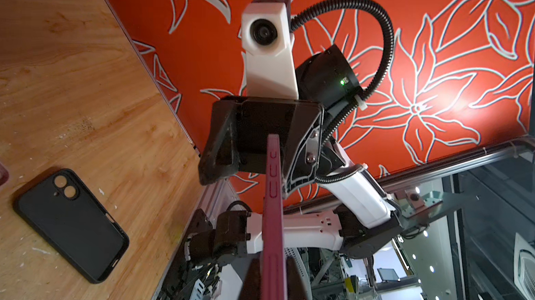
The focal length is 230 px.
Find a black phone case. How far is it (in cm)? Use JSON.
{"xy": [74, 223], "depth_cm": 31.5}
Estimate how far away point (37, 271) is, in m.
0.269
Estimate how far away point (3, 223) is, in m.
0.255
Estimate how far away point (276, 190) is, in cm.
10.2
